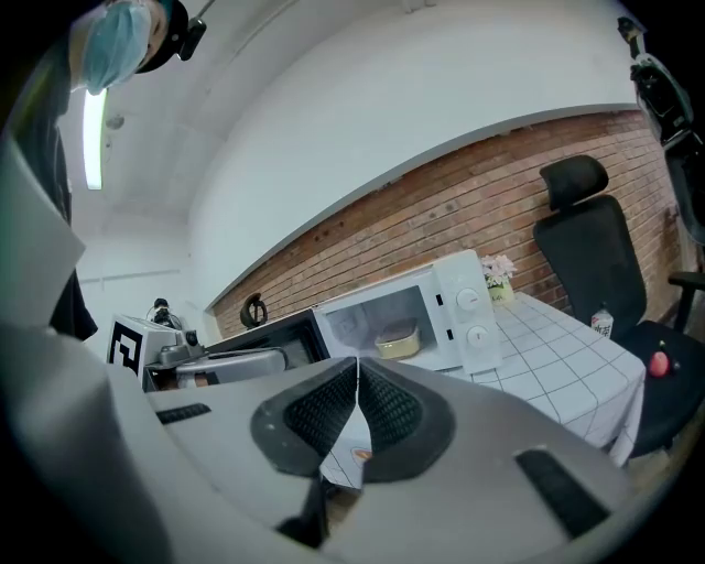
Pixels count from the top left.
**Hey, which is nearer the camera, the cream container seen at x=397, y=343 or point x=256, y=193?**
The cream container seen at x=397, y=343 is closest.

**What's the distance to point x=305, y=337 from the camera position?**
Roughly 427 millimeters.

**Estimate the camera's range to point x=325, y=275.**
The camera is 1016 millimeters from point x=325, y=275.

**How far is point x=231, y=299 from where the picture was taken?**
Point x=231, y=299 sits about 1696 millimeters away.

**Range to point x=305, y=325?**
428 millimeters from the camera.

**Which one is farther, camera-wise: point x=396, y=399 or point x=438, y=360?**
I'd go with point x=438, y=360.

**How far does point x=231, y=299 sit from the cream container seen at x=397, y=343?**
Around 2042 millimeters, point to point.

